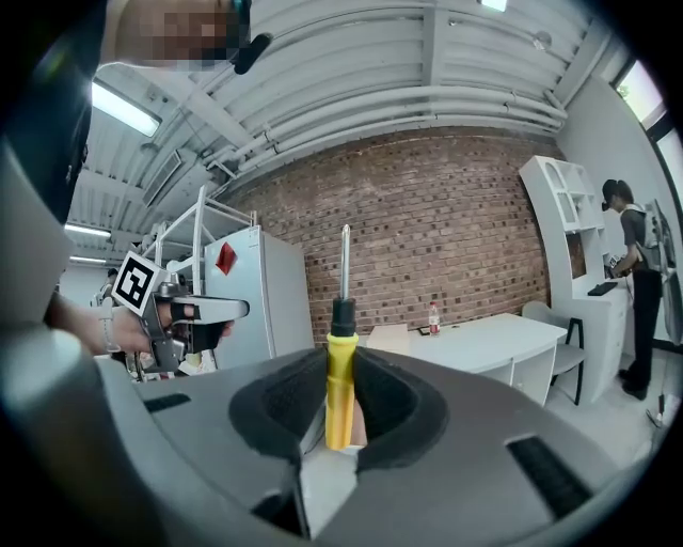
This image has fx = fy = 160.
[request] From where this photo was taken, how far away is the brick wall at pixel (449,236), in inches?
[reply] about 44.8 inches
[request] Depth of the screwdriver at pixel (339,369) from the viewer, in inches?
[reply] about 4.1 inches
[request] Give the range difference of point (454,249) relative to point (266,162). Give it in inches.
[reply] about -13.7 inches
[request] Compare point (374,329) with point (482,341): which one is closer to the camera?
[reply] point (482,341)
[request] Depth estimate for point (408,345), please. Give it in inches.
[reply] about 33.6 inches
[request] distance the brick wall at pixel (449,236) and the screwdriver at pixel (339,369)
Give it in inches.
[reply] about 55.7 inches
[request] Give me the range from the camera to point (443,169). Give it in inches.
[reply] about 46.0 inches
